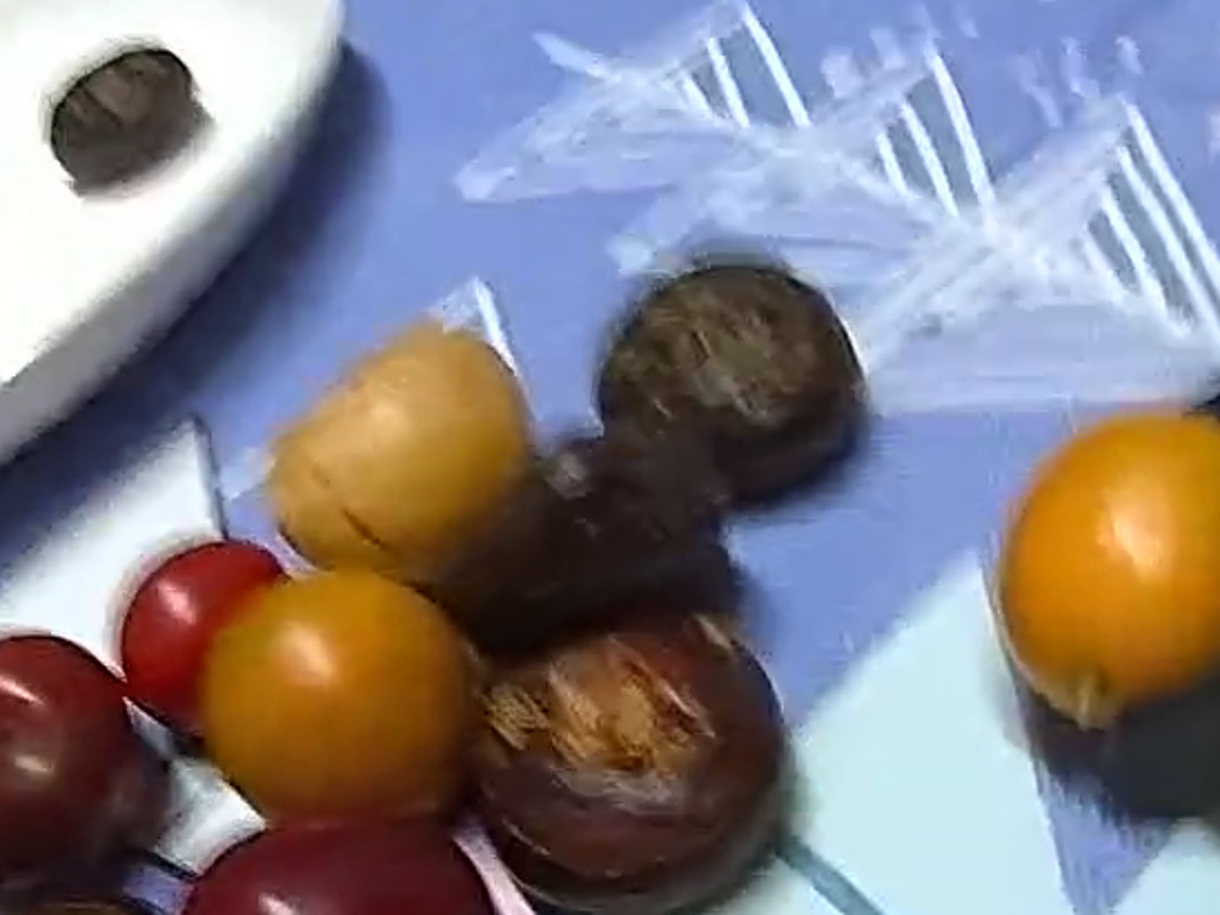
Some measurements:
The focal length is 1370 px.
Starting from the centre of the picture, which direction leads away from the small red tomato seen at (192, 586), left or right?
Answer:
right
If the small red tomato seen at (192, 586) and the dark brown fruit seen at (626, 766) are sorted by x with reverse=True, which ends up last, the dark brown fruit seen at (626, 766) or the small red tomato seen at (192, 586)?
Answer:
the small red tomato
